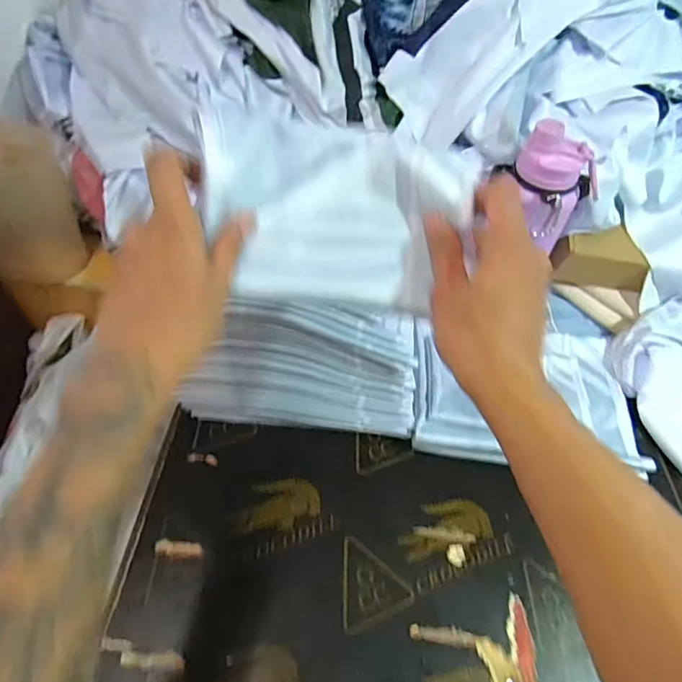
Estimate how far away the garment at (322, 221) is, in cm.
34.4
